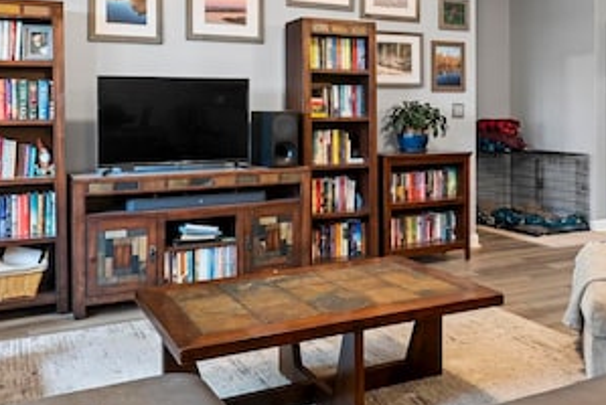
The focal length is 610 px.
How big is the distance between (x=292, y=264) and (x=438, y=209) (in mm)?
1513

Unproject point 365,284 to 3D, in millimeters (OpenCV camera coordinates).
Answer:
(245, 306, 2396)

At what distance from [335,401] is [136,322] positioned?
152cm

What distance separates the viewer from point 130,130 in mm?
3593

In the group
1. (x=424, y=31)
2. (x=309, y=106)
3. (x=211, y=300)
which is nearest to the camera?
(x=211, y=300)

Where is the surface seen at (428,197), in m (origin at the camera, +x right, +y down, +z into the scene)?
(0.97, -0.06, 4.70)

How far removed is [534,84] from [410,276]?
4.70 meters

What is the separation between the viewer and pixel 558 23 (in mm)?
6033

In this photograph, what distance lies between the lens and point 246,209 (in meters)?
3.72

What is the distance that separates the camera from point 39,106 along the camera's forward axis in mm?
3410

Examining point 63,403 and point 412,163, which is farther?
point 412,163

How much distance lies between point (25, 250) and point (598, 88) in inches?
201

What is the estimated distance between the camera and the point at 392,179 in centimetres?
454

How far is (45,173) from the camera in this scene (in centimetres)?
343

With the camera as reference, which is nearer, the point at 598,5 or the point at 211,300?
the point at 211,300

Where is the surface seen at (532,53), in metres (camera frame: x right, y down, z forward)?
(2.48, -1.62, 6.41)

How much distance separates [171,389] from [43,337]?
6.24ft

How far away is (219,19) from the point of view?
4078 millimetres

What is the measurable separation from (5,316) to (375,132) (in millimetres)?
2582

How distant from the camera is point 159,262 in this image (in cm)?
355

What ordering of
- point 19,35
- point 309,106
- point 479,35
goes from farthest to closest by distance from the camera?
1. point 479,35
2. point 309,106
3. point 19,35

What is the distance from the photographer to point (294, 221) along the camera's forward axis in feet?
12.8

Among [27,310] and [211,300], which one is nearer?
[211,300]
